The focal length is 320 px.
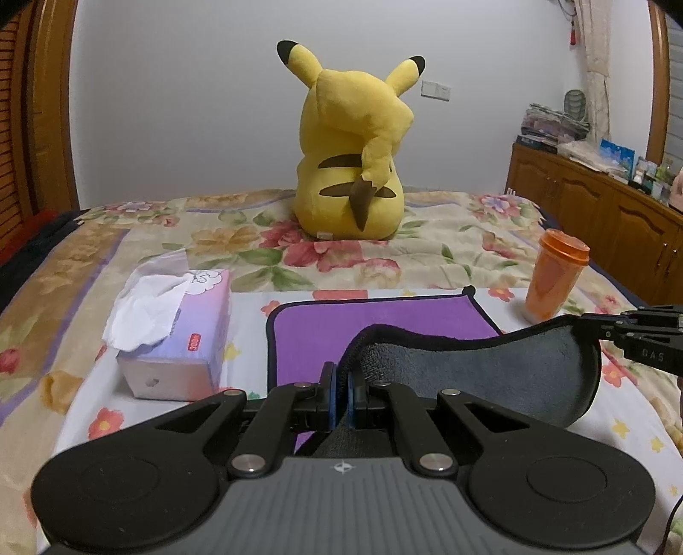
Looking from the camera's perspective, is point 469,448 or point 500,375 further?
point 500,375

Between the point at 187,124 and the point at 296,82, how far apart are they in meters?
0.554

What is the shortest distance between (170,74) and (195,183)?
1.939 ft

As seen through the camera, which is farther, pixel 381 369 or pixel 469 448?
pixel 381 369

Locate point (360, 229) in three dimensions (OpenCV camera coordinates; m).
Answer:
(0.029, -0.126, 0.598)

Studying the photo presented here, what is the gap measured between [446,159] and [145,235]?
1.556m

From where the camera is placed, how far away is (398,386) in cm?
10.5

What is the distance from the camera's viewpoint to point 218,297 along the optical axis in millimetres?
306

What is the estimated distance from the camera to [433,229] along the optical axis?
0.720m

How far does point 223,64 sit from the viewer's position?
1088 mm

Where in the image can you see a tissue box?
(179, 333)

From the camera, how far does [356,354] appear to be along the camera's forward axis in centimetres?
14.5

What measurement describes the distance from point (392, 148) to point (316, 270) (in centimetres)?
26.8

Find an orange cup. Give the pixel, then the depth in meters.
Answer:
[554,273], 0.362 meters

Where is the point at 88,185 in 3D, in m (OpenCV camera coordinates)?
(-1.369, -0.591, 1.204)

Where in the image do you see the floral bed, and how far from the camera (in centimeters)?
(426, 256), 59.5 centimeters

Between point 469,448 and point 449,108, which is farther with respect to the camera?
point 449,108

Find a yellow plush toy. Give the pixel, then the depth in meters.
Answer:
(349, 162), 0.563 meters

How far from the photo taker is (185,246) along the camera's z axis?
1.848 feet

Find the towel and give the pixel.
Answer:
[383,320]

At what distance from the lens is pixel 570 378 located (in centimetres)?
20.9

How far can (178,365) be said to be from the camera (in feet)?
0.756
